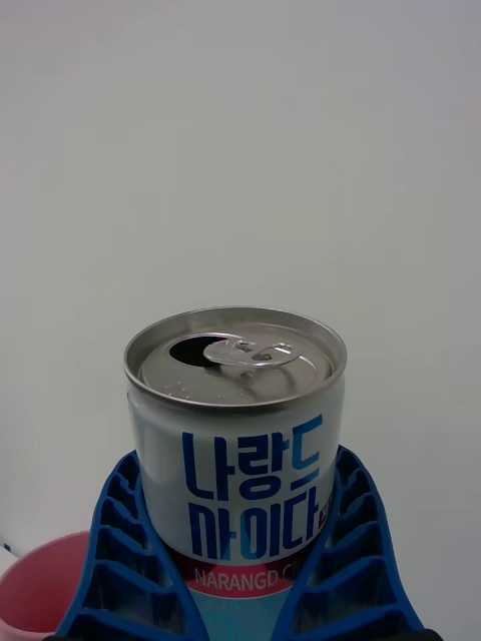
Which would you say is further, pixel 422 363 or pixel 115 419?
pixel 115 419

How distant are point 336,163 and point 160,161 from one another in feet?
0.776

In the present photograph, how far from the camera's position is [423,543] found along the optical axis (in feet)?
1.368

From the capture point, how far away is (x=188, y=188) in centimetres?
52.1

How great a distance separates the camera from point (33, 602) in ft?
1.399

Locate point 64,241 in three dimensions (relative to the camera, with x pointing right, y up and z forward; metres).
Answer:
(-0.276, 0.131, 0.631)

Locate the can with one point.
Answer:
(237, 431)

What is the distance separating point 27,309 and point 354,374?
0.562 metres

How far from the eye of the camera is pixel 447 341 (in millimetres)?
409

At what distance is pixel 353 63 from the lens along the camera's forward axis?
42.3 centimetres

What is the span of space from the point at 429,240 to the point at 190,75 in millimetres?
359

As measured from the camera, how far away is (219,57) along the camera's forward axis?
1.573ft

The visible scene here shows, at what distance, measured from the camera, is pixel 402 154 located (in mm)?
410

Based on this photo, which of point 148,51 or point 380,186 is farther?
point 148,51

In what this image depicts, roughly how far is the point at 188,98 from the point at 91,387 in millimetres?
457

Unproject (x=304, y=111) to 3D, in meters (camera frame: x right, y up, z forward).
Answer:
(0.077, 0.243, 0.448)

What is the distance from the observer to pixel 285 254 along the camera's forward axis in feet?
1.569

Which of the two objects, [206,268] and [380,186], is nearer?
[380,186]
